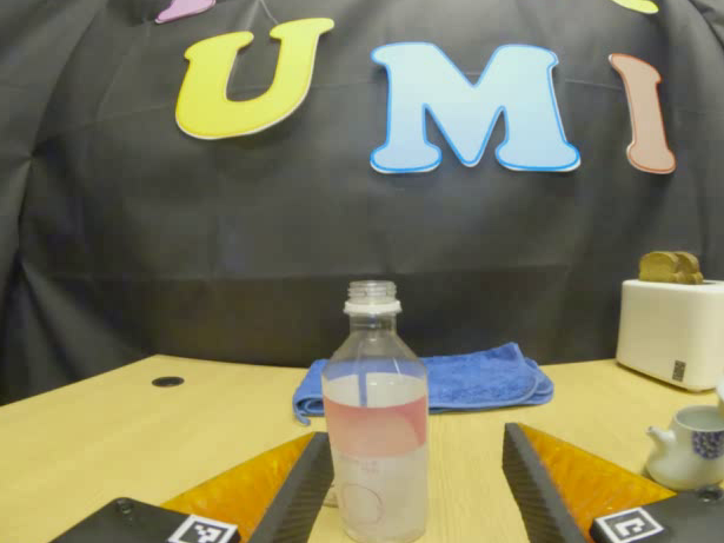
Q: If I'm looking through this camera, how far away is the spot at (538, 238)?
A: 58.0 cm.
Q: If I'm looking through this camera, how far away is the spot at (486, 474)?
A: 28.7 cm.
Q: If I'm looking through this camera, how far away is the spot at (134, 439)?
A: 34.3 cm.
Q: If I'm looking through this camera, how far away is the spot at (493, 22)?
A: 58.1 cm.
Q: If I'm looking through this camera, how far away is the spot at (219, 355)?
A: 66.6 cm.
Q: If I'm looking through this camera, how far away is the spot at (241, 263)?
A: 64.0 cm.
